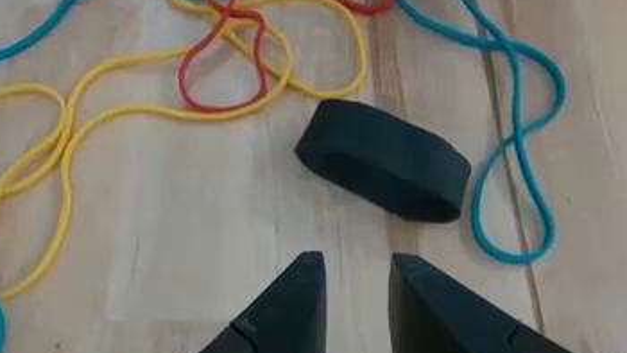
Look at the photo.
- Do you think pixel (382, 88) or pixel (568, 271) is closer to the camera?
- Pixel (568, 271) is the nearer one.
- Okay, pixel (282, 350) versus pixel (190, 337): which one's closer to the camera?
- Going with pixel (282, 350).
- dist pixel (190, 337) to pixel (382, 88)?
- Somewhere around 11.0 cm.
